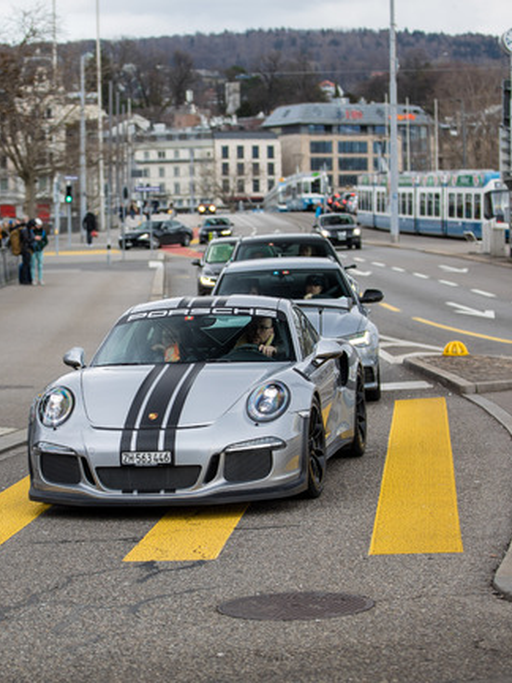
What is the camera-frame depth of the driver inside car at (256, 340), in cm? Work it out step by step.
Edges: (235, 348), (277, 348)
Physical size across the view ≈ 30.7 cm
Size in pixels = 277 - 235 = 42 px
Focal length ≈ 1410 px
Distance = focal length × physical size / size in pixels = 1410 × 30.7 / 42 = 1030.6 cm
